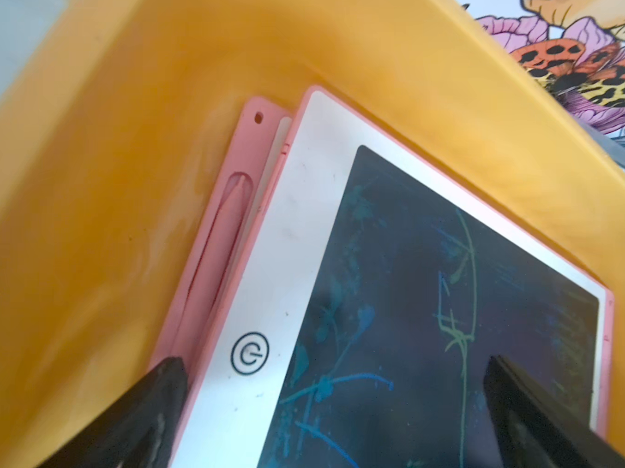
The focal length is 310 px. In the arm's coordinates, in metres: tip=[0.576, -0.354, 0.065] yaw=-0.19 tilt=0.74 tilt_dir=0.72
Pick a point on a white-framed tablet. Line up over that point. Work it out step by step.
White-framed tablet: at (387, 283)
Where the gripper would land: (305, 347)
Error right in the picture ≈ 0.040 m
Error up in the picture ≈ 0.020 m
Picture right, in the arm's axes = (cos(yaw), sin(yaw)) = (cos(-0.19), sin(-0.19)) = (0.982, -0.189)
Picture up, in the arm's axes = (-sin(yaw), cos(yaw)) = (0.189, 0.982)
Move = error right × picture right + error up × picture up = 0.040 × (0.982, -0.189) + 0.020 × (0.189, 0.982) = (0.043, 0.012) m
New position = tip + move = (0.576, -0.354) + (0.043, 0.012) = (0.619, -0.342) m
Distance to move = √(0.043² + 0.012²) = 0.045 m
Lined up to begin with (within 0.02 m)? 0.045 ≥ 0.02, so no
